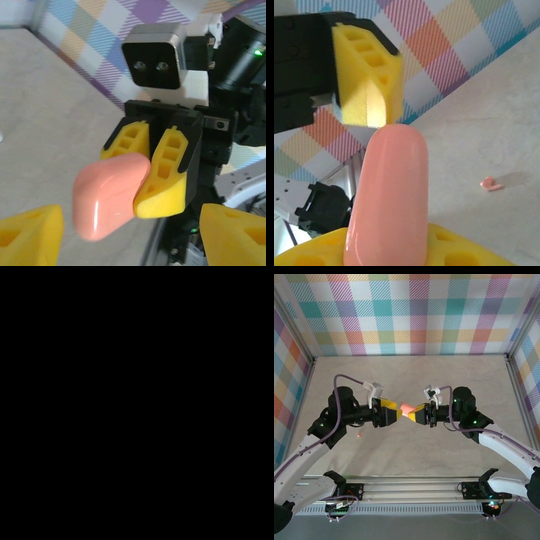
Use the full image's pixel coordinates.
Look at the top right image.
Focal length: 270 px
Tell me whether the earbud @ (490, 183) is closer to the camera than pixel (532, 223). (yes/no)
No
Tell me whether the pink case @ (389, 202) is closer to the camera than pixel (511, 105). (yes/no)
Yes
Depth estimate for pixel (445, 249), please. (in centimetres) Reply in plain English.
Looking through the camera, pixel (445, 249) is about 7.4 cm away.
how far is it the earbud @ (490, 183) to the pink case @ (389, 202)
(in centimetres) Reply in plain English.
A string stretched from the earbud @ (490, 183) to the pink case @ (389, 202) would measure 38.5 cm.
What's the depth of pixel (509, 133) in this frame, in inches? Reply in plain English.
Relative to the camera, pixel (509, 133) sits at a depth of 19.1 in.
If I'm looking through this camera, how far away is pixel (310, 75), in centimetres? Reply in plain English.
The estimated depth of pixel (310, 75) from the camera is 16.7 cm.
